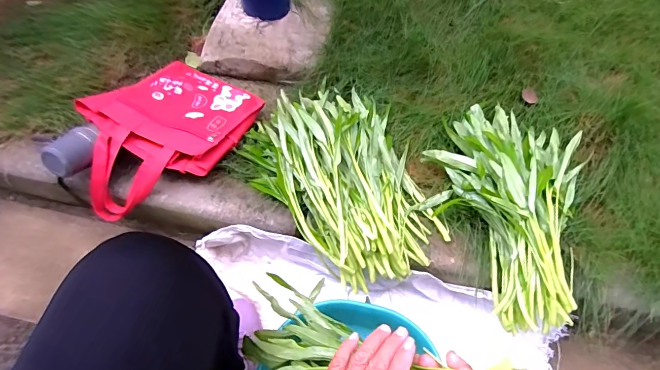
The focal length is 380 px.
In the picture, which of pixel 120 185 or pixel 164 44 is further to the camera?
pixel 164 44

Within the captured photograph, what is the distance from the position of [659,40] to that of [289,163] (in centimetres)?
111.0

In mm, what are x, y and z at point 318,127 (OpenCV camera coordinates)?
(-22, -113, 759)

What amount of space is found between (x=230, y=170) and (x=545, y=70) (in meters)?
0.836

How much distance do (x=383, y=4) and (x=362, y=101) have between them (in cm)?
31.6

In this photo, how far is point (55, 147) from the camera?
71.7 centimetres

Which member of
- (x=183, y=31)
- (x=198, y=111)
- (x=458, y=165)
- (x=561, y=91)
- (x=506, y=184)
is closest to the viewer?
(x=506, y=184)

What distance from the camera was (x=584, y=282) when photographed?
659 mm

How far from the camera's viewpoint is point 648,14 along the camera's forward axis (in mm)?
1073

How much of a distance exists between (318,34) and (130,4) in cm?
52.5

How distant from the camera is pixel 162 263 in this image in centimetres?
40.1

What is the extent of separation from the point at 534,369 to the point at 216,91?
2.946ft

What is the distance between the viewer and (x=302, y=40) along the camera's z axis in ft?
3.234

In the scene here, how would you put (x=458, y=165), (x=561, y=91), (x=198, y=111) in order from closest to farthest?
(x=458, y=165)
(x=198, y=111)
(x=561, y=91)

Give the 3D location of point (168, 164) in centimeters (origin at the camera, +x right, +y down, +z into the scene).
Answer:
(-31.1, -4.0, 76.0)

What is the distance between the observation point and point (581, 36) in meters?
0.994

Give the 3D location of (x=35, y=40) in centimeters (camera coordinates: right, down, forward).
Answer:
(-77.4, -38.1, 105.8)

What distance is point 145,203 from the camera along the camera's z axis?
0.789 m

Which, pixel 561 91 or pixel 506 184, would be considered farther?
pixel 561 91

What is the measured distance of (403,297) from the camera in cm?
80.2

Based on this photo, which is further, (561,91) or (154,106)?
(561,91)

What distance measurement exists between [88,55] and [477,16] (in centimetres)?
101.5

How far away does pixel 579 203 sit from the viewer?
0.784 metres
